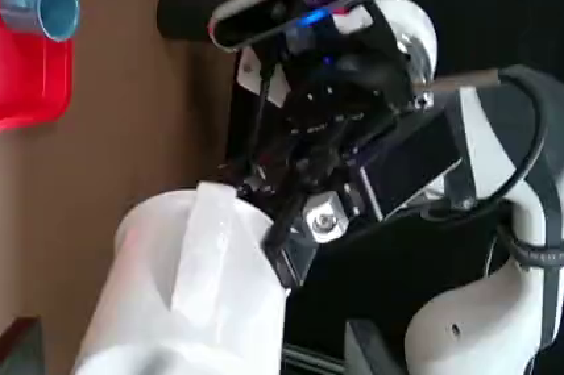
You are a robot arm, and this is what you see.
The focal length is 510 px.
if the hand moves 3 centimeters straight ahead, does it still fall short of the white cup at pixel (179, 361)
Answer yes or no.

Yes.

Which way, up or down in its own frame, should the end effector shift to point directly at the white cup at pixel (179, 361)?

Down.

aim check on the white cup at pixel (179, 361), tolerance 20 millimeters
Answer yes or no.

No.

